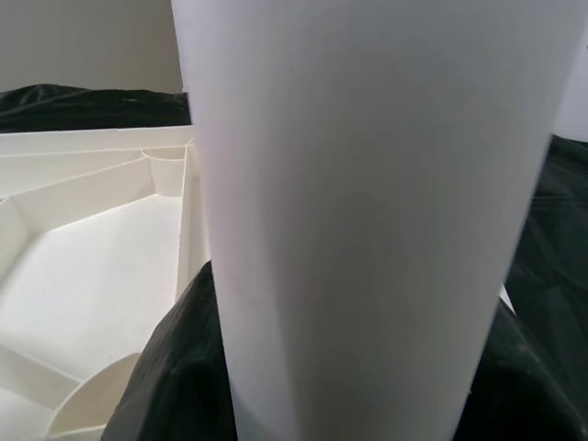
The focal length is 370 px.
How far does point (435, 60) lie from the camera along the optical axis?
41 mm

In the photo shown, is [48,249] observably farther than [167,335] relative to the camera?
Yes

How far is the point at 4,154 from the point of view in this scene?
273 millimetres

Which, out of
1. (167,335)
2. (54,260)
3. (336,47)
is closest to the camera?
(336,47)

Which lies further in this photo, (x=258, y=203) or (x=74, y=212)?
(x=74, y=212)

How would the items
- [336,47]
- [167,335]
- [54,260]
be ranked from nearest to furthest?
[336,47] → [167,335] → [54,260]

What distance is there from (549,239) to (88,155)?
0.322 metres

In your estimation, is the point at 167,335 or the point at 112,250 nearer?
the point at 167,335

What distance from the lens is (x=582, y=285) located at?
0.192 m

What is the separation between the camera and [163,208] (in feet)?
0.844

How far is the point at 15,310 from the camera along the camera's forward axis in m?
0.174

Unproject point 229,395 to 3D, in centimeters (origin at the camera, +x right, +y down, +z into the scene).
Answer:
(-1.1, 3.0, 6.1)

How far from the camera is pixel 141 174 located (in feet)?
0.898

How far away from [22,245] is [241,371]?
22.3 cm

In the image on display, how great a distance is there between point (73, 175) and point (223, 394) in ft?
0.873

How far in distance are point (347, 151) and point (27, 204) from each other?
0.879 ft

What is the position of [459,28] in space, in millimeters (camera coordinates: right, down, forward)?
(18, -20, 40)

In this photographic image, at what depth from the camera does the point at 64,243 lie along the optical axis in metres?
0.226

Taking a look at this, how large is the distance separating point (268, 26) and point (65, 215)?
0.255 meters

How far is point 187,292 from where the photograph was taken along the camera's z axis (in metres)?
0.070

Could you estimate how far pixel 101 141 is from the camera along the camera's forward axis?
288 mm

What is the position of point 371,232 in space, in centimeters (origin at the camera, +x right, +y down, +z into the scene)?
(1.0, 0.2, 4.9)
